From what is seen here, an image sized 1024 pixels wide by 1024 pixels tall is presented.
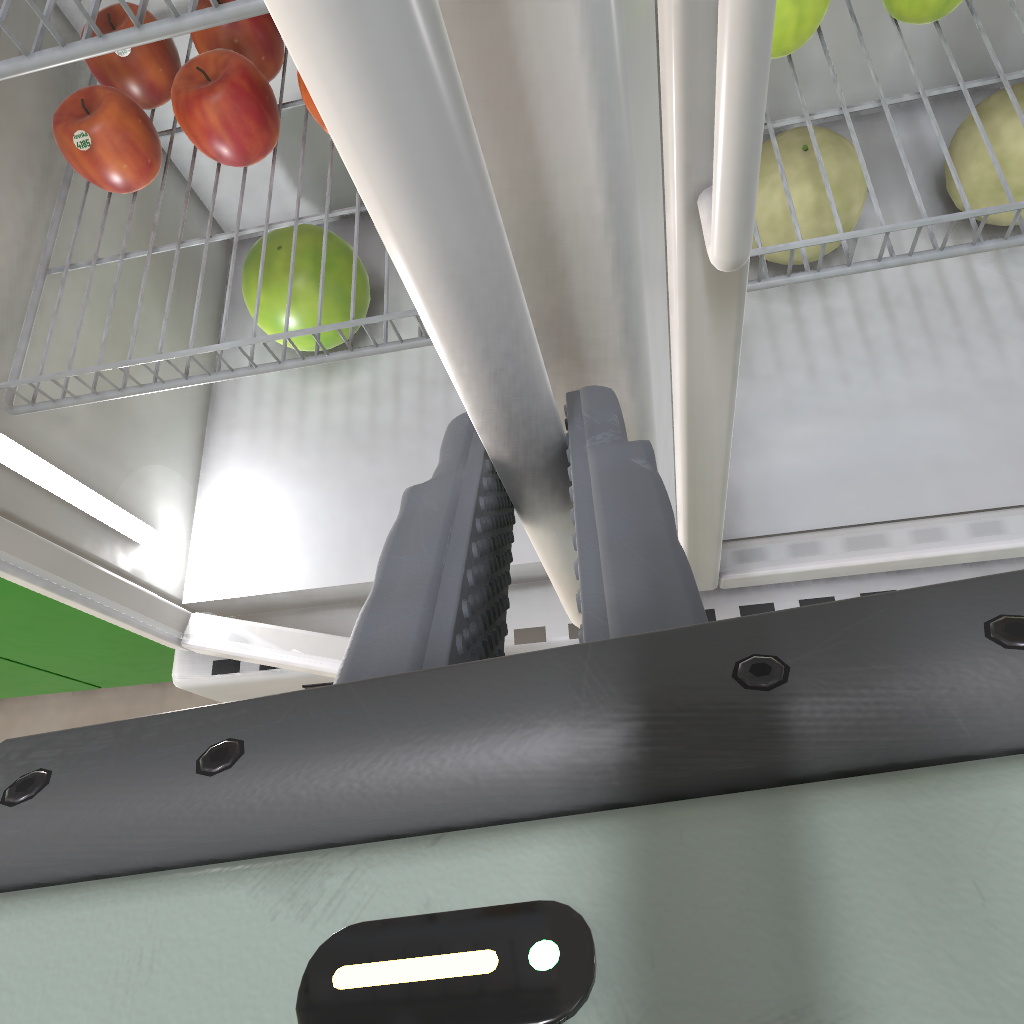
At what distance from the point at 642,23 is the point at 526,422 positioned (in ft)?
0.230

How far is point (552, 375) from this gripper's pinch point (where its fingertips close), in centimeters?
2.5

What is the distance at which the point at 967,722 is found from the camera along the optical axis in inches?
2.26

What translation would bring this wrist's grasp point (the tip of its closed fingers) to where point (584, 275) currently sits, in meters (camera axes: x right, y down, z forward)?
(0.009, -0.034, -0.023)

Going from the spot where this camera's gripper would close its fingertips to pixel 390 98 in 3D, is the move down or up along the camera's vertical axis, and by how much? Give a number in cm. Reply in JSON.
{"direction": "up", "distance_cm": 2.6}

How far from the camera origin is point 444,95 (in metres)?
0.082

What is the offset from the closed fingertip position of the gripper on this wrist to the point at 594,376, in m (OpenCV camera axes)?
(0.014, -0.019, 0.012)

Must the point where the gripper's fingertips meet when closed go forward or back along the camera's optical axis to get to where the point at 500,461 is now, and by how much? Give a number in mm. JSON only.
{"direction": "back", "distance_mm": 34}

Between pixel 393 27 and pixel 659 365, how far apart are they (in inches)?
6.02

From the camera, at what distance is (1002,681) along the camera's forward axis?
0.060 meters

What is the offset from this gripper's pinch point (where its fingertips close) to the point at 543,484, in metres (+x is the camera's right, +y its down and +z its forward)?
(0.000, 0.010, -0.026)

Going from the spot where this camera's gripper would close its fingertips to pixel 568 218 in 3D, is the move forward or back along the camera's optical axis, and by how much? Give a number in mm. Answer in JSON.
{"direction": "back", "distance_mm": 37}

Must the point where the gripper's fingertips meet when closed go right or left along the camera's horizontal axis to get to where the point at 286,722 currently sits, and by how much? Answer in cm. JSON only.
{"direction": "left", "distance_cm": 2.9}

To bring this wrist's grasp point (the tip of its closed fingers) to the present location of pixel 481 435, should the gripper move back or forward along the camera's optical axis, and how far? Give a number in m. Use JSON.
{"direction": "back", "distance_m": 0.041}

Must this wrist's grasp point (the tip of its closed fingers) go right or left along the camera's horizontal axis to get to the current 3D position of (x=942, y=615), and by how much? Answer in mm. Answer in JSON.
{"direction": "right", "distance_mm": 31}

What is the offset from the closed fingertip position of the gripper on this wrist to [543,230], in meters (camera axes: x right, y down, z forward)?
(0.000, -0.039, -0.032)

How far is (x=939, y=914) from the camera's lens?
45mm

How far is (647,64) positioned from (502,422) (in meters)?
0.071

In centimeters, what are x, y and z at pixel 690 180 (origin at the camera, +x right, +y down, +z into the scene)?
(7.4, -13.7, 32.2)

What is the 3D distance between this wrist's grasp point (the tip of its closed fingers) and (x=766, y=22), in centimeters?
14.2
